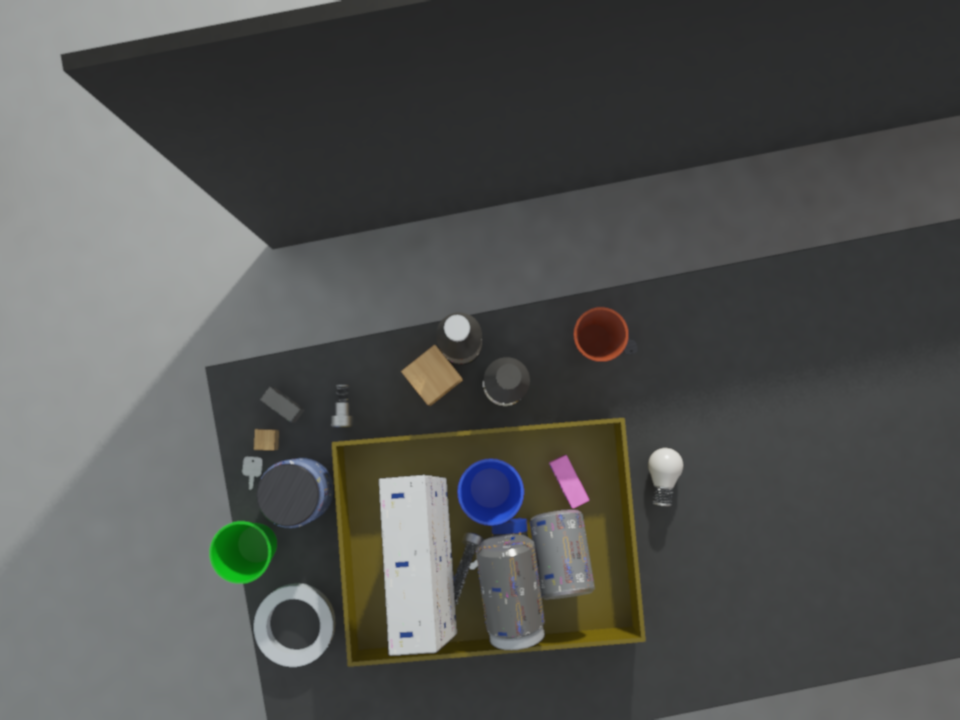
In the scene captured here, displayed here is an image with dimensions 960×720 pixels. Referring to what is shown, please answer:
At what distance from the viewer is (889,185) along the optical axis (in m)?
2.123

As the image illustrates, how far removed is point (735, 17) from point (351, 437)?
79.8 centimetres

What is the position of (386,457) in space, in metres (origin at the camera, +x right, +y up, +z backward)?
(-0.134, -0.140, -1.339)

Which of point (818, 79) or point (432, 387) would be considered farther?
point (818, 79)

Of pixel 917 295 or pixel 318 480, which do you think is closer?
pixel 318 480

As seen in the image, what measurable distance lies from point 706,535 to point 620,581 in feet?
0.458

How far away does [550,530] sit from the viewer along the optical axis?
1257mm

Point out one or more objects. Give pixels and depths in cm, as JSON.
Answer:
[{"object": "cube", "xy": [266, 439], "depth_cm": 131.7}]

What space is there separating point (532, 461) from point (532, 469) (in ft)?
0.037

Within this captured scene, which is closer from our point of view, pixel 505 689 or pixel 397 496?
pixel 397 496

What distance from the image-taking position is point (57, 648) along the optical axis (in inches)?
80.77

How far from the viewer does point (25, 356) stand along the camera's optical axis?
209.9 centimetres

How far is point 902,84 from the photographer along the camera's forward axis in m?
1.787

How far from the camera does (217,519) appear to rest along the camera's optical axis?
6.796 feet

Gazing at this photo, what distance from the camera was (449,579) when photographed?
1.237 m

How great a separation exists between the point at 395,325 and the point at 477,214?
0.314 metres

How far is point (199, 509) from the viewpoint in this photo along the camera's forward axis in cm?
207.3

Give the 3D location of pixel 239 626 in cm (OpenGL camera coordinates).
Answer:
(-52.9, -58.7, -205.4)
